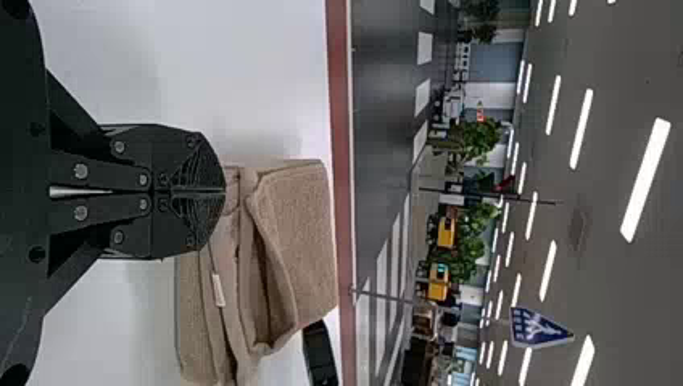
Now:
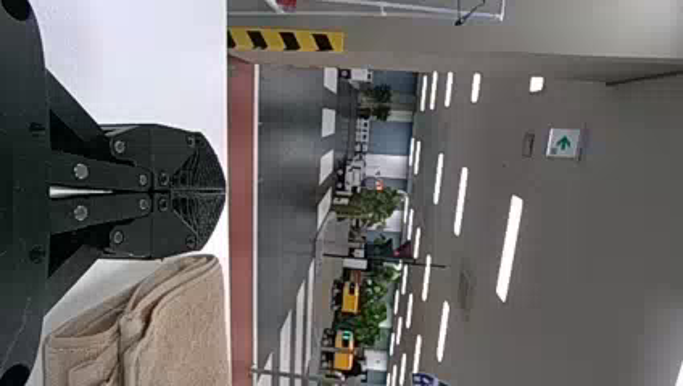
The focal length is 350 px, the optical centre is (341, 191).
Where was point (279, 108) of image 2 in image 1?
[372, 34]
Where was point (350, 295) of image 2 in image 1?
[446, 230]
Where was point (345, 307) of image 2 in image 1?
[440, 242]
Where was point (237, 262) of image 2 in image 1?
[336, 192]
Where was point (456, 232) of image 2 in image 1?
[572, 165]
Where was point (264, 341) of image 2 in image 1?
[362, 267]
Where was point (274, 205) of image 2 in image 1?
[369, 137]
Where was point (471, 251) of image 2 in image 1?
[589, 187]
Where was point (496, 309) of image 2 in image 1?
[619, 250]
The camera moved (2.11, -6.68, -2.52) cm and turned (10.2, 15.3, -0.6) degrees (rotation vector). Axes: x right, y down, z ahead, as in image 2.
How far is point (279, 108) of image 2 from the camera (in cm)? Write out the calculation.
In image 1: (372, 34)
Lens distortion: small
Corrected for the turn = (372, 34) rotated by (-10.2, -15.3, 0.6) degrees = (280, 103)
Parallax in y = 103 - 108 = -5 px, too small to triangulate
Depth by eye: about 389.6 cm
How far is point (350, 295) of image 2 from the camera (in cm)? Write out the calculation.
In image 1: (446, 230)
Lens distortion: small
Corrected for the turn = (446, 230) rotated by (-10.2, -15.3, 0.6) degrees = (351, 293)
Parallax in y = 293 - 295 = -2 px, too small to triangulate
Depth by eye: about 975.4 cm
